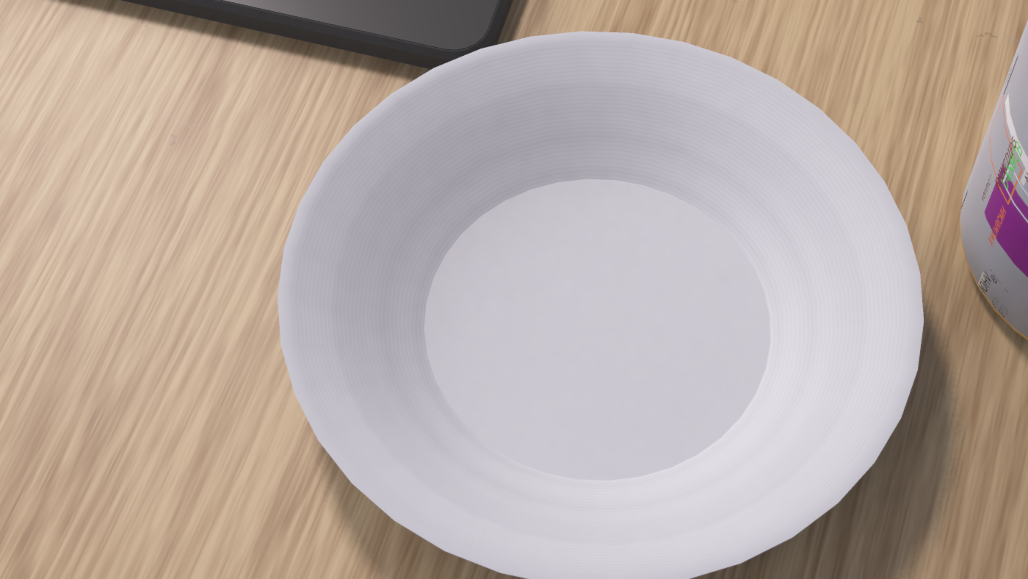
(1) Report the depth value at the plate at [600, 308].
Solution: 414 millimeters
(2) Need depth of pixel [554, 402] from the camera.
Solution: 402 millimeters
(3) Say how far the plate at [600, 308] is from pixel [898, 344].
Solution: 67 millimeters
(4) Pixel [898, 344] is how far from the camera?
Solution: 391 millimeters
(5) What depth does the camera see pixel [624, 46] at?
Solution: 431 millimeters
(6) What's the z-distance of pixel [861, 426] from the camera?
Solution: 382 millimeters
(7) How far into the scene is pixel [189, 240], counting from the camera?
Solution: 428 millimeters
